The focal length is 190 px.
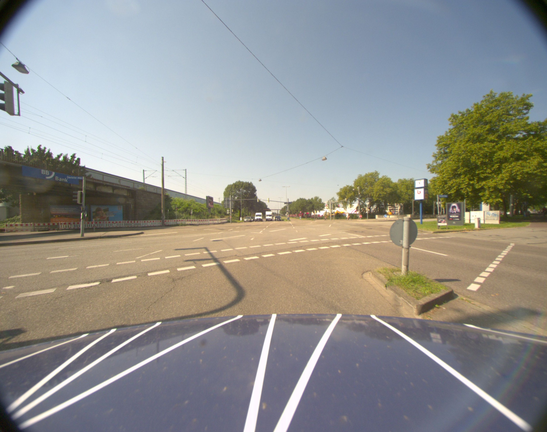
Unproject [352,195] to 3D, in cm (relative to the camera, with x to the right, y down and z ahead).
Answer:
(2763, -802, 6838)

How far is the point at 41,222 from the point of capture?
25.2 metres

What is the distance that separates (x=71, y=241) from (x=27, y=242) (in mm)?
1943

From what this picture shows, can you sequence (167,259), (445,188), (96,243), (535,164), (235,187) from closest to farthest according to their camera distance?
1. (167,259)
2. (96,243)
3. (535,164)
4. (445,188)
5. (235,187)

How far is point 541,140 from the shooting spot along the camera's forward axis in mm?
22946

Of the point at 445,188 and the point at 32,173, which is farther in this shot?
the point at 445,188

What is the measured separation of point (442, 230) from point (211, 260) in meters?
17.9

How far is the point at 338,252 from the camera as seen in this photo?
26.9 feet

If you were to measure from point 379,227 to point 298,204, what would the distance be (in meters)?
55.4

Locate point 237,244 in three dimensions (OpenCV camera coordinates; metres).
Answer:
(-2.08, 1.46, 10.82)

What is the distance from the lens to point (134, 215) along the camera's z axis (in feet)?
104

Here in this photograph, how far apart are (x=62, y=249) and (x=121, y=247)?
265cm

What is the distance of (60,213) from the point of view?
2616 centimetres

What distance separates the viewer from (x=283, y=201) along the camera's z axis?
52706 mm

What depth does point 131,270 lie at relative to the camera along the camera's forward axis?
19.9ft

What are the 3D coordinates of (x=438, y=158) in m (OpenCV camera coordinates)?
(25.66, -9.38, 30.15)

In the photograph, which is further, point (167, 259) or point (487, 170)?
point (487, 170)

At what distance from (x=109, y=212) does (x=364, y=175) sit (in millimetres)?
74190

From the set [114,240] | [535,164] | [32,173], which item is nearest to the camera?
[114,240]

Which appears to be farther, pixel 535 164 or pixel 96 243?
pixel 535 164

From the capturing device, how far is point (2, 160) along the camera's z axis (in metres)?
15.9

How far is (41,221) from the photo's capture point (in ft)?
82.7

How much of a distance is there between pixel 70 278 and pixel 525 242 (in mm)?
19728
